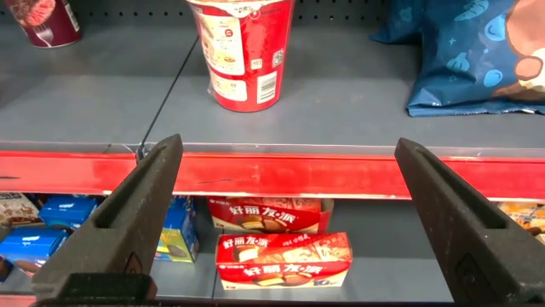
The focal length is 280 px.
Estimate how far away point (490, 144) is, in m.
0.239
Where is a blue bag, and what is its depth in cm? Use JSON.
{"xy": [468, 55], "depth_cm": 24.5}
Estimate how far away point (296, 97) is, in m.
0.302
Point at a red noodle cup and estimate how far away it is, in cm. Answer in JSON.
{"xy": [243, 51], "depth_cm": 23.0}
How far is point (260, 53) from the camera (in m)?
0.235
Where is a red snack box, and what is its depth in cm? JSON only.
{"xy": [281, 261], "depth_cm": 46.5}
